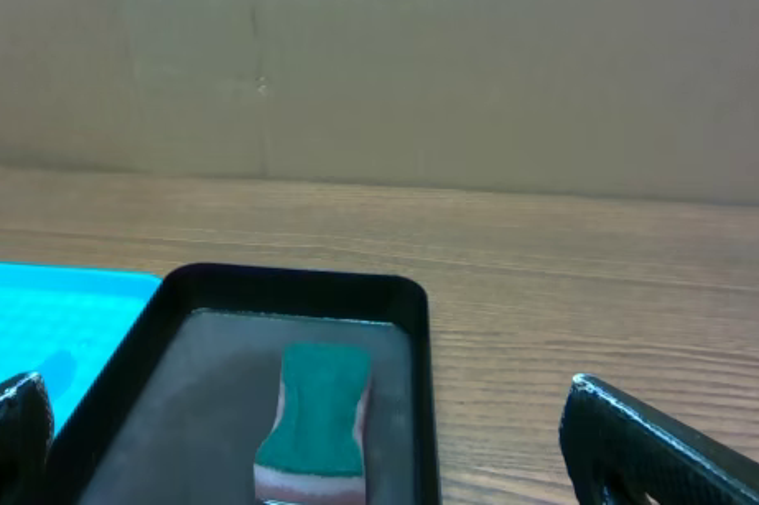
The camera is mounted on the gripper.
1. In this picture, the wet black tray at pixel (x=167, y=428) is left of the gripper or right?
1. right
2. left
2. left
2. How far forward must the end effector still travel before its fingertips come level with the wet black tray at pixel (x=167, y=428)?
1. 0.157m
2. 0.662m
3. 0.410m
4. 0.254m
1. 0.157m
